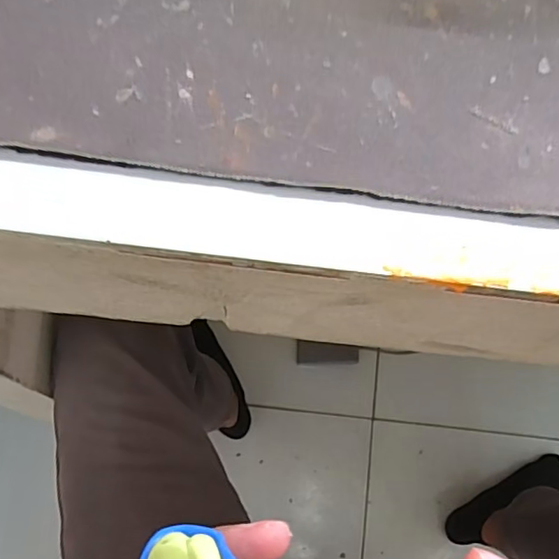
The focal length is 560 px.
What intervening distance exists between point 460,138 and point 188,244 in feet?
0.293

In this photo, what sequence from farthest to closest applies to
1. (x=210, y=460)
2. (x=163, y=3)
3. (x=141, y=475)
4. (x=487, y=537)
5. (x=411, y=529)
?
(x=411, y=529) → (x=487, y=537) → (x=210, y=460) → (x=141, y=475) → (x=163, y=3)

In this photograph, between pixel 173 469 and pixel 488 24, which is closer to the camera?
pixel 488 24

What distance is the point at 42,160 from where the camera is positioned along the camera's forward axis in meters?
0.177

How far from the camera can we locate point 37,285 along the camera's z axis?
0.698ft

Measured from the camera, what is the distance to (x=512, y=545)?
667mm

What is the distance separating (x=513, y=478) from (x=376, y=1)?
2.917 feet

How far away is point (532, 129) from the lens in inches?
7.32

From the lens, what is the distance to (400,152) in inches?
7.12

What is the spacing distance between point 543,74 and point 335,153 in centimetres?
7.2

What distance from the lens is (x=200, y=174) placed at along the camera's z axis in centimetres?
17.6

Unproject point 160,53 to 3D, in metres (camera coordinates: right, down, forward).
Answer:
(-0.036, -0.064, 0.190)

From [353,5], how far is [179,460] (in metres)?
0.343

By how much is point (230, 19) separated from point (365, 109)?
50 millimetres

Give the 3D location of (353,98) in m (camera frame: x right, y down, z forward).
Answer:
(0.023, -0.052, 0.187)

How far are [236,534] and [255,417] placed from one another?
0.797 metres

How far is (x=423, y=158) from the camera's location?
0.181 metres

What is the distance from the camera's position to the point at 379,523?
2.824ft

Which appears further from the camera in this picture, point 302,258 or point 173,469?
point 173,469

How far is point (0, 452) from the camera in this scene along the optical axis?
3.054 feet

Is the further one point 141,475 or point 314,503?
point 314,503

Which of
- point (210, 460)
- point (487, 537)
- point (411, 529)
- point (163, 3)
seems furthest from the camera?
point (411, 529)

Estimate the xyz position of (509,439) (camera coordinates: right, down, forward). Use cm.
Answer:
(39.6, 27.8, 91.2)
